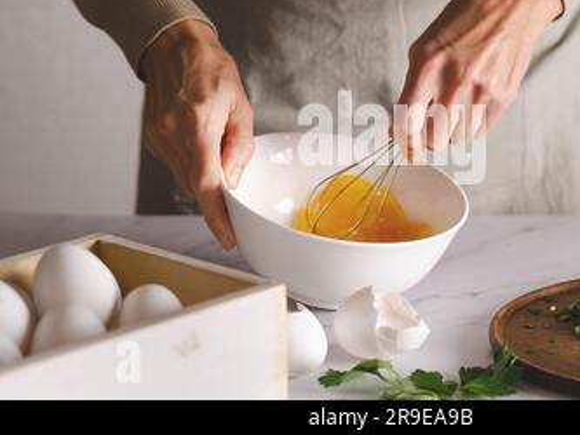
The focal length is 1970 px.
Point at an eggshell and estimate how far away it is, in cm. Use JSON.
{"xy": [378, 324], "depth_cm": 138.7}
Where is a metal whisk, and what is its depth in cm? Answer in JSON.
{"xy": [368, 195], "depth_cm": 157.8}
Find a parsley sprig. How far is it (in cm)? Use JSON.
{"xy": [434, 380], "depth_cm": 134.3}
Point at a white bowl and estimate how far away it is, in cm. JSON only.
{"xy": [324, 254], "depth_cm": 144.9}
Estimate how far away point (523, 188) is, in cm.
191.3
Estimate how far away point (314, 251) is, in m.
1.451
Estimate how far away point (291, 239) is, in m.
1.452
